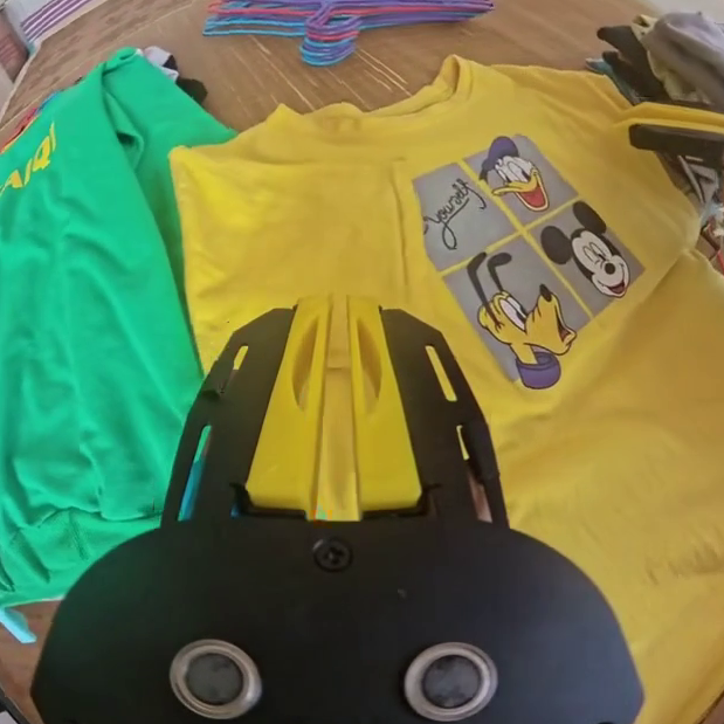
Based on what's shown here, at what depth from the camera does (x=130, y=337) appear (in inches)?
9.57

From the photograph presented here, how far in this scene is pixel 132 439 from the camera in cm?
23.8

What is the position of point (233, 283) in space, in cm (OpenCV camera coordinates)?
(-10.1, -5.9, 24.2)

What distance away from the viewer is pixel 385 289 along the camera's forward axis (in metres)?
0.262

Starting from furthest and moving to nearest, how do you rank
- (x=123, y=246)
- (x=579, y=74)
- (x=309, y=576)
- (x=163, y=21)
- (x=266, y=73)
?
(x=163, y=21), (x=266, y=73), (x=579, y=74), (x=123, y=246), (x=309, y=576)

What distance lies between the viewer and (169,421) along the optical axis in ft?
0.783

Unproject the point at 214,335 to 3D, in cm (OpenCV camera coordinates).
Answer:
(-11.0, -1.7, 23.1)

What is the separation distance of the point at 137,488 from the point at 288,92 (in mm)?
513

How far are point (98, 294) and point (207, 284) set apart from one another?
4.91 inches

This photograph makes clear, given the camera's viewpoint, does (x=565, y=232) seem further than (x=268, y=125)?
No

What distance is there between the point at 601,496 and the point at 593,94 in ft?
1.596

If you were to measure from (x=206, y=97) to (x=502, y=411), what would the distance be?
0.581 metres

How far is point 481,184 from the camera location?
0.979ft

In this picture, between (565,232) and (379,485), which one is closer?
(379,485)

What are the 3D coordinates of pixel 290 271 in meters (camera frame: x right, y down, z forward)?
(-0.057, -0.071, 0.252)

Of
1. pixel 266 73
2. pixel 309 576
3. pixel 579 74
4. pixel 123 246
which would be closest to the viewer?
pixel 309 576

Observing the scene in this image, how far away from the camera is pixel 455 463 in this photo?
7.3 centimetres

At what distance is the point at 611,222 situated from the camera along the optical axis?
286 mm

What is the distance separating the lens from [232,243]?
0.253m

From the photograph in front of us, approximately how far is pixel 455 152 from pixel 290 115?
0.209m

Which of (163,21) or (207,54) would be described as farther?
(163,21)

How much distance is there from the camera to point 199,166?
0.255 meters

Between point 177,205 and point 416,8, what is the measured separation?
0.532 m
